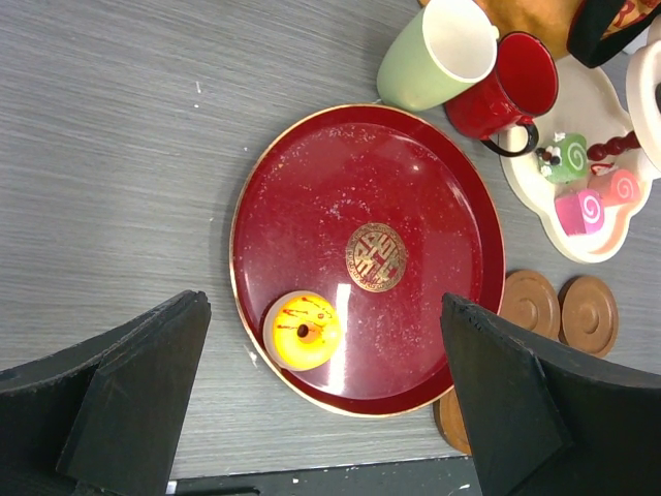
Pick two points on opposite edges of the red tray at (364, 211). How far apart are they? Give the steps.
Real size ≈ 29.6 cm
Opposite edges: (286, 383), (441, 134)
Apparent size = √((441 − 286)² + (383 − 134)²) = 293 px
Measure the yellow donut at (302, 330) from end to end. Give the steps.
Real size ≈ 6.6 cm
Opposite edges: (267, 348), (336, 313)
Apparent size = √((336 − 267)² + (348 − 313)²) = 77 px
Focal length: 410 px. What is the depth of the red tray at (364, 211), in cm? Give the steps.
Depth = focal length × real size ÷ apparent size = 410 × 29.6 ÷ 293 = 41.4 cm
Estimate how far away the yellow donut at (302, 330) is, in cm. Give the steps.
Depth = focal length × real size ÷ apparent size = 410 × 6.6 ÷ 77 = 35.1 cm
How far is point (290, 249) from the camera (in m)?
0.376
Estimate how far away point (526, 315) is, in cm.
48.1
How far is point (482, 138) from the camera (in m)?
0.463
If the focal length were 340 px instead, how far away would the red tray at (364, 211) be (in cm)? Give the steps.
Depth = focal length × real size ÷ apparent size = 340 × 29.6 ÷ 293 = 34.3 cm
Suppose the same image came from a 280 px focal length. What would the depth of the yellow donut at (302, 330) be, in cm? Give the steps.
Depth = focal length × real size ÷ apparent size = 280 × 6.6 ÷ 77 = 24.0 cm
